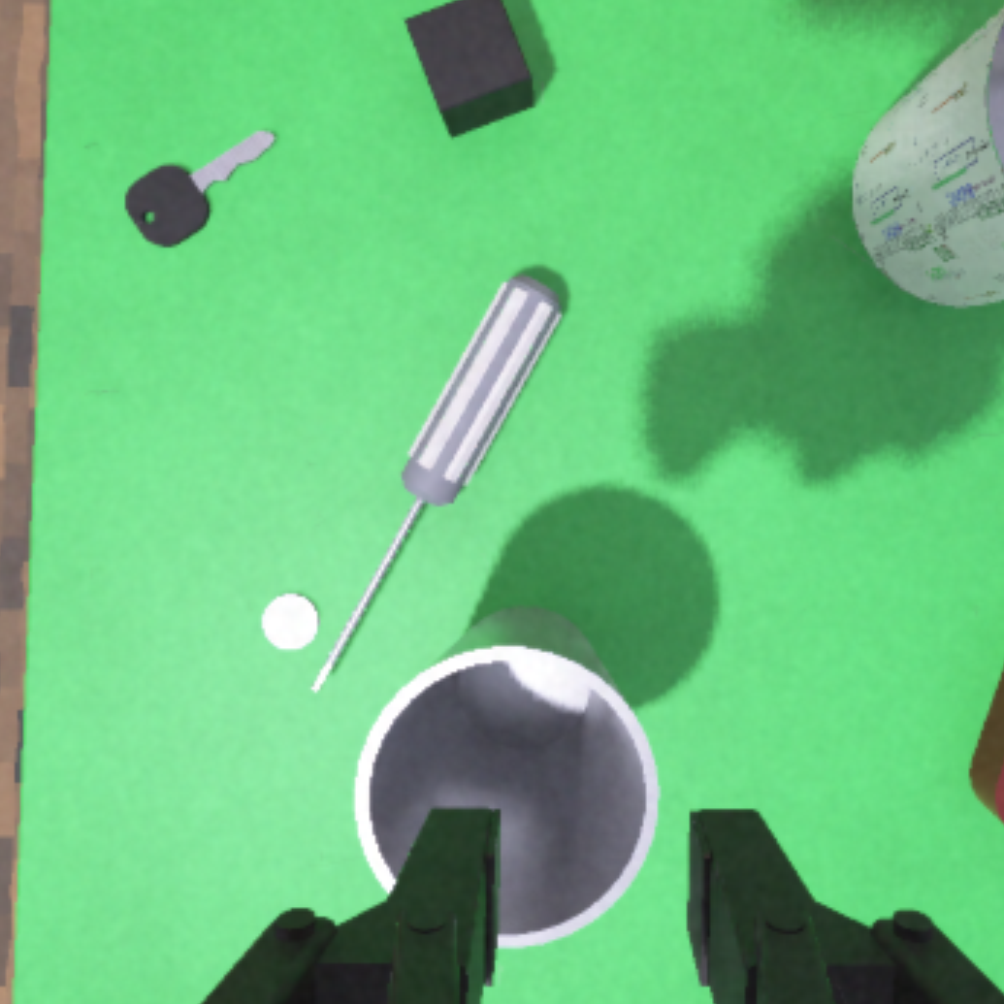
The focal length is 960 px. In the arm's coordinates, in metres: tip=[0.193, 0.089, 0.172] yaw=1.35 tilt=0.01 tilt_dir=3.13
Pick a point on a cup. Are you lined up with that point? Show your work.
Cup: pixel (519, 766)
Going straight down, the gripper lands at: (580, 659)
Offset right in the image ~ -0.019 m
Offset up in the image ~ -0.044 m
Image right, in the arm's axes = (cos(yaw), sin(yaw)) = (cos(1.35), sin(1.35)) = (0.219, 0.976)
Image up, in the arm's axes = (-sin(yaw), cos(yaw)) = (-0.976, 0.219)
Move = offset right * image right + offset up * image up = -0.019 * (0.219, 0.976) + (-0.044) * (-0.976, 0.219) = (0.039, -0.028) m
Target = tip + move = (0.193, 0.089) + (0.039, -0.028) = (0.232, 0.061) m
Length of the move = sqrt(0.039**2 + (-0.028)**2) = 0.048 m
Lined up (within 0.02 m)? 0.048 >= 0.02, so no
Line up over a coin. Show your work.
Coin: pixel (292, 621)
Going straight down, the gripper lands at: (580, 659)
Offset right in the image ~ -0.095 m
Offset up in the image ~ -0.002 m
Image right, in the arm's axes = (cos(yaw), sin(yaw)) = (cos(1.35), sin(1.35)) = (0.219, 0.976)
Image up, in the arm's axes = (-sin(yaw), cos(yaw)) = (-0.976, 0.219)
Move = offset right * image right + offset up * image up = -0.095 * (0.219, 0.976) + (-0.002) * (-0.976, 0.219) = (-0.019, -0.093) m
Target = tip + move = (0.193, 0.089) + (-0.019, -0.093) = (0.174, -0.004) m
Length of the move = sqrt((-0.019)**2 + (-0.093)**2) = 0.095 m
Lined up before the move (within 0.02 m)? 0.095 >= 0.02, so no
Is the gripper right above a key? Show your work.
Key: pixel (187, 193)
Going straight down, the gripper lands at: (580, 659)
Offset right in the image ~ -0.130 m
Offset up in the image ~ 0.138 m
Image right, in the arm's axes = (cos(yaw), sin(yaw)) = (cos(1.35), sin(1.35)) = (0.219, 0.976)
Image up, in the arm's axes = (-sin(yaw), cos(yaw)) = (-0.976, 0.219)
Move = offset right * image right + offset up * image up = -0.130 * (0.219, 0.976) + 0.138 * (-0.976, 0.219) = (-0.163, -0.097) m
Target = tip + move = (0.193, 0.089) + (-0.163, -0.097) = (0.030, -0.008) m
Length of the move = sqrt((-0.163)**2 + (-0.097)**2) = 0.190 m
Lined up (within 0.02 m)? 0.190 >= 0.02, so no
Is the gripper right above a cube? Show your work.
Cube: pixel (472, 62)
Going straight down, the gripper lands at: (580, 659)
Offset right in the image ~ -0.036 m
Offset up in the image ~ 0.173 m
Image right, in the arm's axes = (cos(yaw), sin(yaw)) = (cos(1.35), sin(1.35)) = (0.219, 0.976)
Image up, in the arm's axes = (-sin(yaw), cos(yaw)) = (-0.976, 0.219)
Move = offset right * image right + offset up * image up = -0.036 * (0.219, 0.976) + 0.173 * (-0.976, 0.219) = (-0.177, 0.003) m
Target = tip + move = (0.193, 0.089) + (-0.177, 0.003) = (0.016, 0.092) m
Length of the move = sqrt((-0.177)**2 + 0.003**2) = 0.177 m
Lined up (within 0.02 m)? 0.177 >= 0.02, so no
